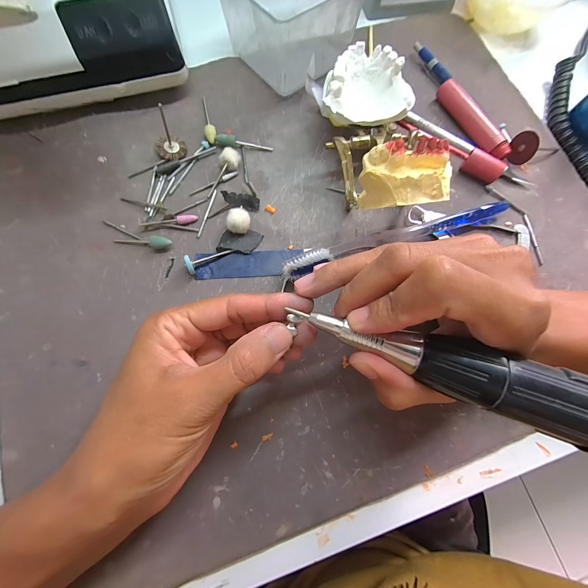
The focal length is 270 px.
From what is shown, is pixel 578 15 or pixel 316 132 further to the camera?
pixel 578 15

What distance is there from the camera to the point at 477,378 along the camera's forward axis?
0.368 feet

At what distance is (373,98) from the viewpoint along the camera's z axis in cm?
22.0

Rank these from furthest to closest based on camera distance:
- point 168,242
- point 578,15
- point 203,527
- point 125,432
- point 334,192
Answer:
point 578,15 > point 334,192 > point 168,242 > point 203,527 > point 125,432

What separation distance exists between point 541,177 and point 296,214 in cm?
22.3

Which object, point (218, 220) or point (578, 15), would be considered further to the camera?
point (578, 15)

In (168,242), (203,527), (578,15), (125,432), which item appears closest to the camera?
(125,432)

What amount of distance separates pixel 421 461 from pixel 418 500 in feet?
0.081

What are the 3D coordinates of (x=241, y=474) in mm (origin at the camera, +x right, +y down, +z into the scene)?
(-34, 116, 177)

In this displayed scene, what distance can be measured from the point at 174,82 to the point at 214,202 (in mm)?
113

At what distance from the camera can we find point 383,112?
0.215 metres

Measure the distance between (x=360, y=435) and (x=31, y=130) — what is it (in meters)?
0.369

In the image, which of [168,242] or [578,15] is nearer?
[168,242]

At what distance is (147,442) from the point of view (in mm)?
114

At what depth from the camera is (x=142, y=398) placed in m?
0.123

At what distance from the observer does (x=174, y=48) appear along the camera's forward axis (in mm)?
219

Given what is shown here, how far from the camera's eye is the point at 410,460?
0.182m

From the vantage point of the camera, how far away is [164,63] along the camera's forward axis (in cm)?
22.4

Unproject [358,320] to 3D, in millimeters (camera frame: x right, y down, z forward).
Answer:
(29, 12, 123)

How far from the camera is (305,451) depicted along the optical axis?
18.2 centimetres

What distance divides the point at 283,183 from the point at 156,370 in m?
0.178

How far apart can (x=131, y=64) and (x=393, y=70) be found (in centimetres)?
20.7

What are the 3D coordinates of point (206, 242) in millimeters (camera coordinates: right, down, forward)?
(-70, -41, 219)
